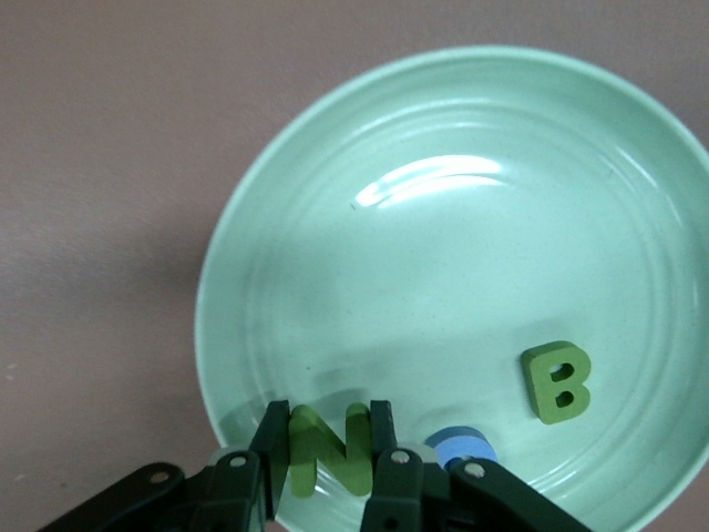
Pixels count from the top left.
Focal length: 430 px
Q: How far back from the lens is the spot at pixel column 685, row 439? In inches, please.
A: Approximately 6.4 in.
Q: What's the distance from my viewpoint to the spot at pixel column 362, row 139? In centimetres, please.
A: Approximately 15.5 cm.
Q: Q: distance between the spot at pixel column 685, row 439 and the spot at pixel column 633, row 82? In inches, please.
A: Approximately 5.4 in.
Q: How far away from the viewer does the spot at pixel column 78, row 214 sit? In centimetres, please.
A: Approximately 16.4 cm.
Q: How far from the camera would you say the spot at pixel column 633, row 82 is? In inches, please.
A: Approximately 6.4 in.
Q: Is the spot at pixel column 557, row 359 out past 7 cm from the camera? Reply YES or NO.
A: YES.
